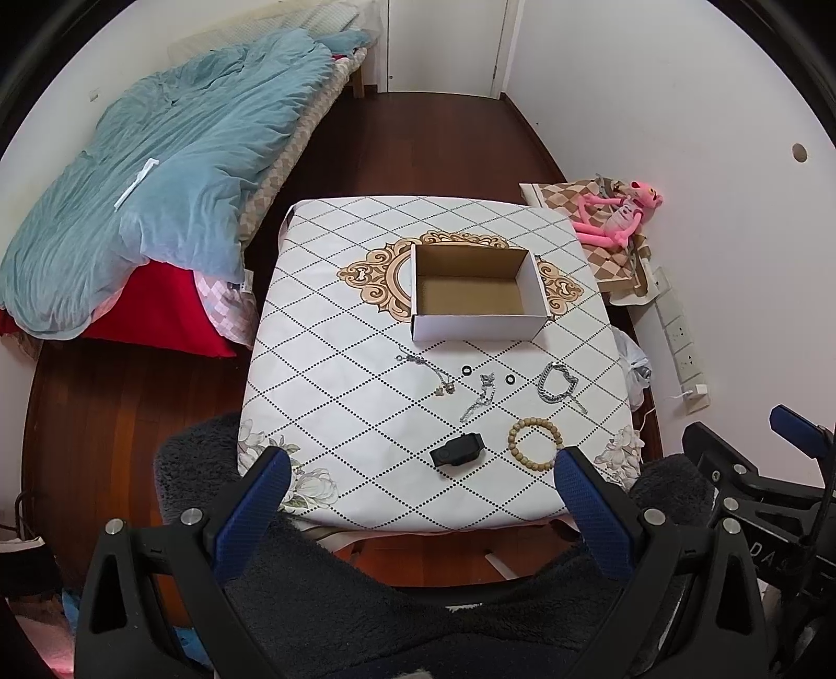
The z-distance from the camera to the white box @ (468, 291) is 48.8 centimetres.
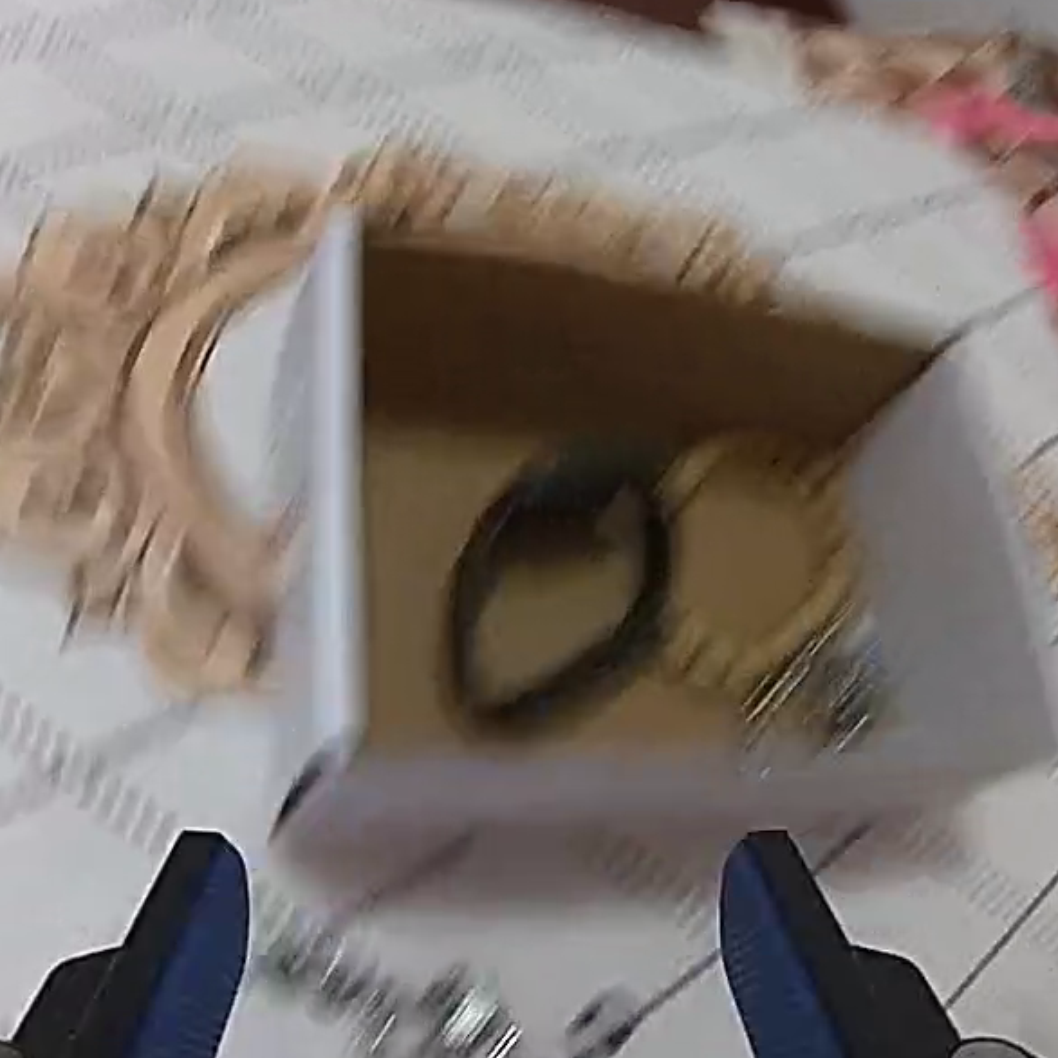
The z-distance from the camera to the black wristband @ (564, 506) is 27.2 centimetres.
